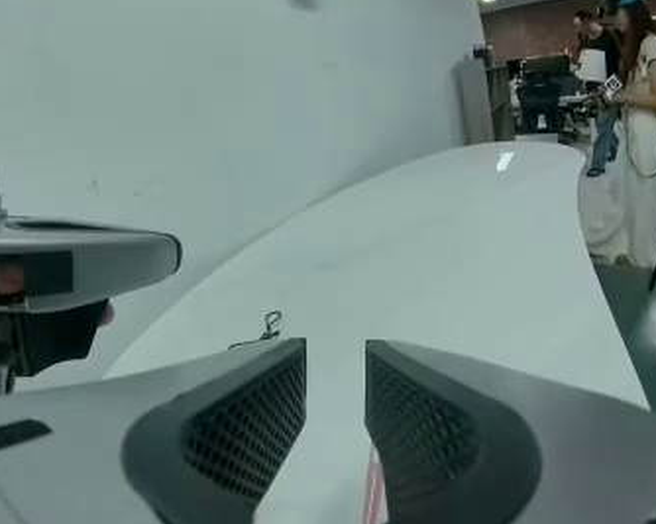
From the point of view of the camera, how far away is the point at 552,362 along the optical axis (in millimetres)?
225

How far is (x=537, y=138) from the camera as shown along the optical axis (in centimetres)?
167.7

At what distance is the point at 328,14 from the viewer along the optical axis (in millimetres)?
589

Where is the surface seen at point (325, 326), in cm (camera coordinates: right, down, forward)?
(-0.3, 7.4, 34.7)

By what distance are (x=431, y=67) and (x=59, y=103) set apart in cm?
124.1

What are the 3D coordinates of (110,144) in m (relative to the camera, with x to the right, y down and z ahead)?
(-0.327, -0.161, 0.362)

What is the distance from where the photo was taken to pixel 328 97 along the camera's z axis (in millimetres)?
653

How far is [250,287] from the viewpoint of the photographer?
451mm

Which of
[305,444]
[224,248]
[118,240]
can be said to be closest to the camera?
[118,240]

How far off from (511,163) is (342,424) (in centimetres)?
67.5

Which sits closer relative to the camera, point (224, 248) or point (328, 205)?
point (224, 248)

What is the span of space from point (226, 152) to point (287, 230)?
7.65 inches

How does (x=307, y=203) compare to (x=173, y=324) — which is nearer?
(x=173, y=324)

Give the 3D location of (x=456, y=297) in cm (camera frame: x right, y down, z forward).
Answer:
(14.5, 4.4, 32.8)

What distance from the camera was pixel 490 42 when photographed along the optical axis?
351.7cm

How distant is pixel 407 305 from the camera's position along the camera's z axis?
341mm

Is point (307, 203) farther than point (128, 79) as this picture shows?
Yes

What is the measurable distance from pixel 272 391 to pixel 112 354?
0.480 m

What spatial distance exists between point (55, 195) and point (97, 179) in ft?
0.210

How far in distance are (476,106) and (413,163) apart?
31.66 inches

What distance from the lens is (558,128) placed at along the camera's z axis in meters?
2.607

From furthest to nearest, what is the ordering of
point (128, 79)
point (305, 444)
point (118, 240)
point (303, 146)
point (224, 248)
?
point (303, 146), point (224, 248), point (128, 79), point (305, 444), point (118, 240)

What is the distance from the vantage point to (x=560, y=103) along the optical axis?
249.4 cm
